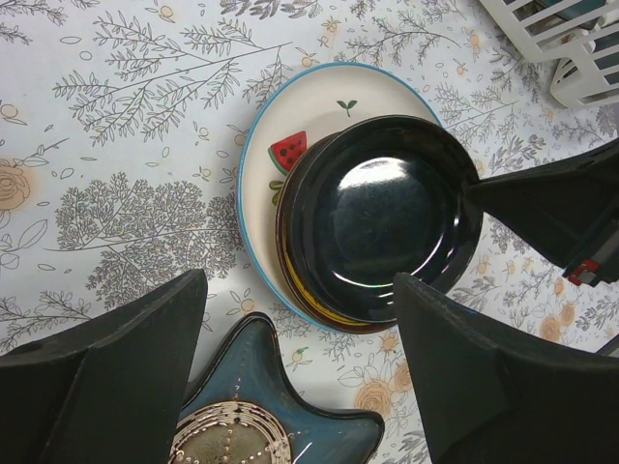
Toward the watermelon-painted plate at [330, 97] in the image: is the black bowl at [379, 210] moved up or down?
Up
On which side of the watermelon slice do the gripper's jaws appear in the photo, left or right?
Right
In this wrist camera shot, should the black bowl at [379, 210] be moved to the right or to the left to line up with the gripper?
Left
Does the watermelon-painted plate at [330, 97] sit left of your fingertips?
No
